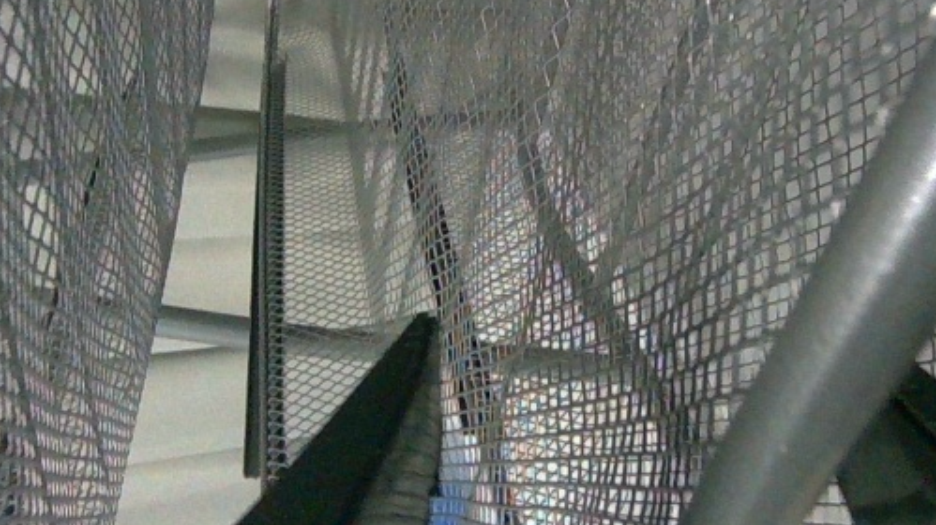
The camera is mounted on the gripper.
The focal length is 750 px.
State whether the rod at (884, 201) appears left or right of the gripper.
Answer: right
In image space from the wrist cam, does the gripper go up or down toward the rod at (884, 201)?
Answer: up
